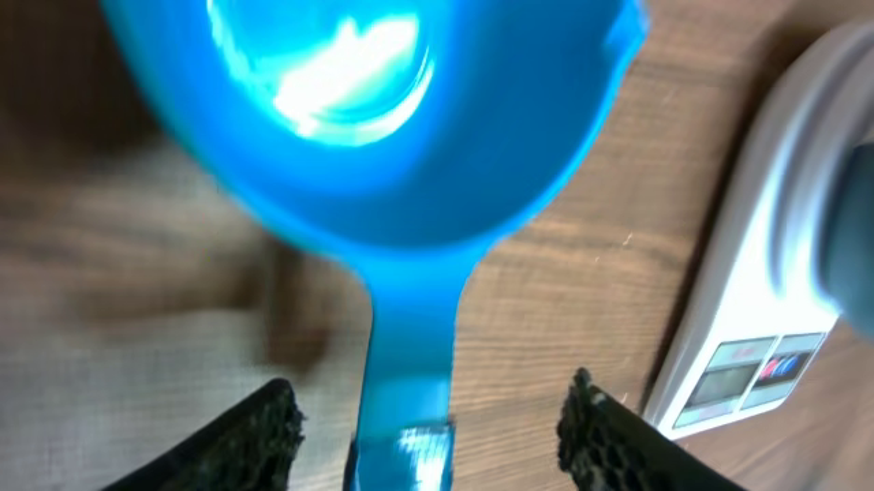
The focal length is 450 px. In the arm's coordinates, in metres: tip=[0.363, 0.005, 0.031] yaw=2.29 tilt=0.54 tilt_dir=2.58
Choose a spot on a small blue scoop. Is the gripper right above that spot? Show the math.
Small blue scoop: at (389, 120)
Going straight down, the gripper lands at: (362, 321)
Gap right in the image ≈ 0.008 m
Gap up in the image ≈ 0.057 m
Image right, in the arm's axes = (cos(yaw), sin(yaw)) = (cos(2.29), sin(2.29)) = (-0.659, 0.752)
Image up, in the arm's axes = (-sin(yaw), cos(yaw)) = (-0.752, -0.659)
Move = gap right · image right + gap up · image up = 0.008 · (-0.659, 0.752) + 0.057 · (-0.752, -0.659) = (-0.048, -0.032) m
New position = tip + move = (0.363, 0.005) + (-0.048, -0.032) = (0.315, -0.027) m
Distance to move = √((-0.048)² + (-0.032)²) = 0.058 m
Lined up (within 0.02 m)? 0.058 ≥ 0.02, so no
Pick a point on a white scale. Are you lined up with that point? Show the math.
White scale: at (759, 318)
Going straight down, the gripper lands at: (362, 321)
Gap right in the image ≈ 0.201 m
Gap up in the image ≈ -0.041 m
Image right, in the arm's axes = (cos(yaw), sin(yaw)) = (cos(2.29), sin(2.29)) = (-0.659, 0.752)
Image up, in the arm's axes = (-sin(yaw), cos(yaw)) = (-0.752, -0.659)
Move = gap right · image right + gap up · image up = 0.201 · (-0.659, 0.752) + (-0.041) · (-0.752, -0.659) = (-0.102, 0.178) m
New position = tip + move = (0.363, 0.005) + (-0.102, 0.178) = (0.261, 0.183) m
Distance to move = √((-0.102)² + 0.178²) = 0.205 m
Lined up (within 0.02 m)? 0.205 ≥ 0.02, so no
